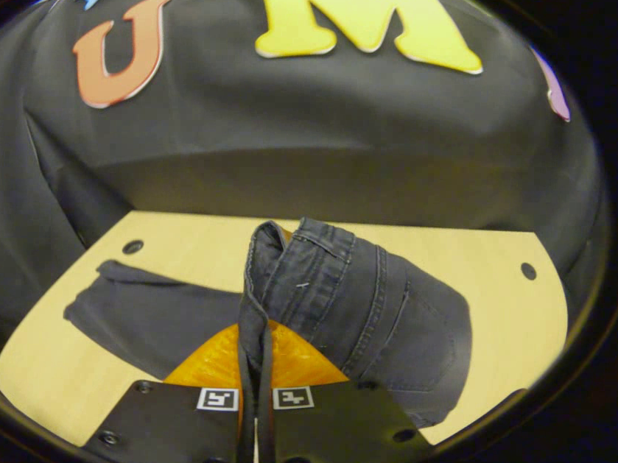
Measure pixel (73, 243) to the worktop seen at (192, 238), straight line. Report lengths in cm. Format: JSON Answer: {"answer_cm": 52.0}
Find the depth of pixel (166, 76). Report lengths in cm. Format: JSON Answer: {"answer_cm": 26.0}
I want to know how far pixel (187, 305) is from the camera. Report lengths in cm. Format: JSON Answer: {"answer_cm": 28.0}
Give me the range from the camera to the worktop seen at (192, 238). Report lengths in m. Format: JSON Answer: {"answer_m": 0.432}
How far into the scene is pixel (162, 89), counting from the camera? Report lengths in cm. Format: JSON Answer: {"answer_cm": 27.6}
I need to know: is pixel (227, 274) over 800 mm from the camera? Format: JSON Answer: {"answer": false}
